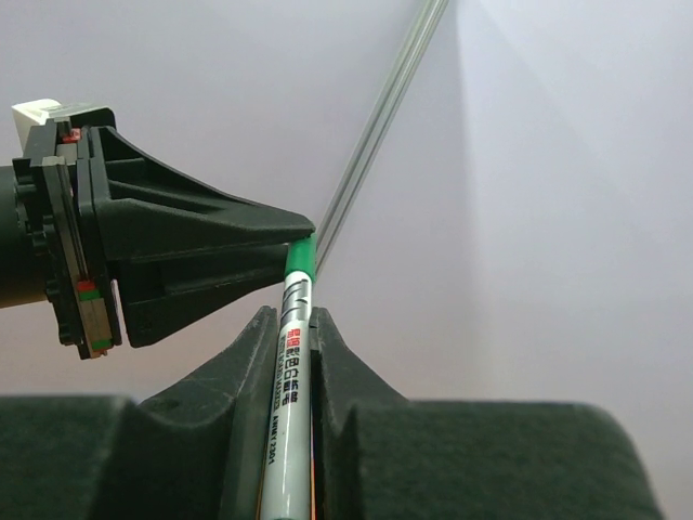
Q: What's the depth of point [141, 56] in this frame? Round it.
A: 53 centimetres.
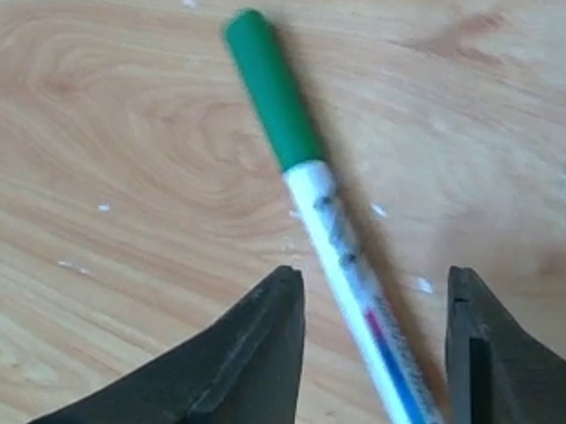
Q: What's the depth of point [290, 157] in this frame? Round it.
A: 19 centimetres.
